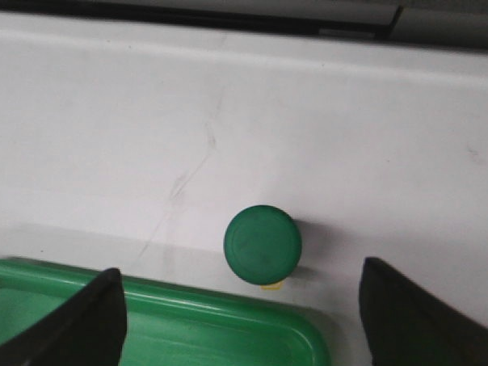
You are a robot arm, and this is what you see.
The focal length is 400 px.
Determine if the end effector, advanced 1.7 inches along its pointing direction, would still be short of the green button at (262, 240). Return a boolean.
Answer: True
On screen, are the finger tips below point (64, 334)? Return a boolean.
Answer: False
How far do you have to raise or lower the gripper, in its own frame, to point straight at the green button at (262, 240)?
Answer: 0.9 inches down
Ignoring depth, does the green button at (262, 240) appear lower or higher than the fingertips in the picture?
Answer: Higher
